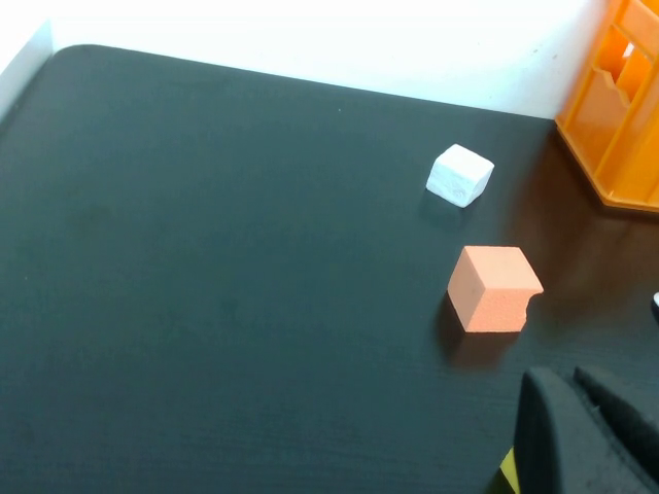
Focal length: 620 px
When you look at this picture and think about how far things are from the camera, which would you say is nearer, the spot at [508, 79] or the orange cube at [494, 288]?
orange cube at [494, 288]

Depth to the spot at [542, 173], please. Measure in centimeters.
53.3

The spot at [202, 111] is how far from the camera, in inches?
20.3

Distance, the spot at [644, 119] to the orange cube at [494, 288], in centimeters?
22.0

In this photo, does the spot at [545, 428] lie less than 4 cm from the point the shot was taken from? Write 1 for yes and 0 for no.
0

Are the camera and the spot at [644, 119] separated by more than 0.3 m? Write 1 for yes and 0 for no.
1

